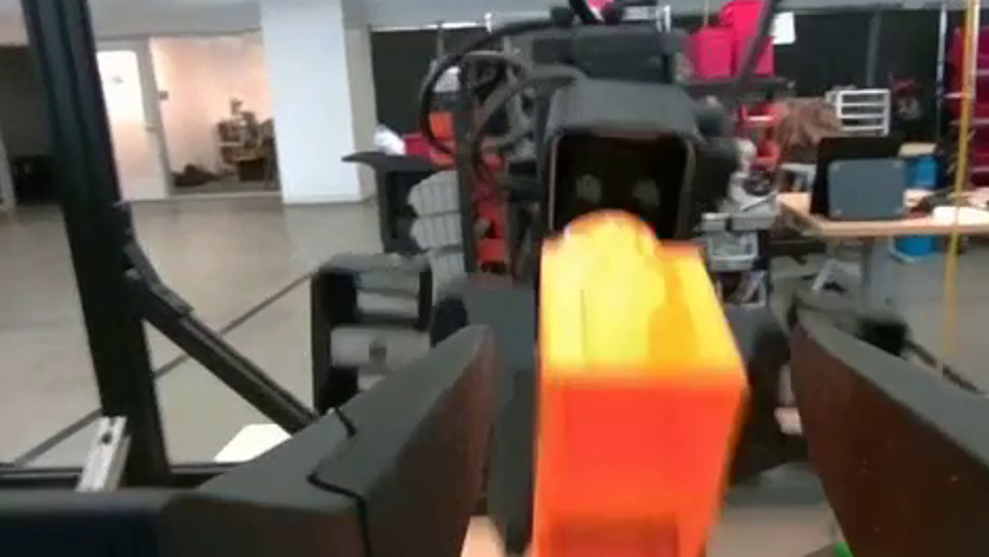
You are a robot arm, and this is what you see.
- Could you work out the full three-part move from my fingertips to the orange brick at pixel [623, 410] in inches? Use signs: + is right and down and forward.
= (-0.1, 0.4, -0.1)
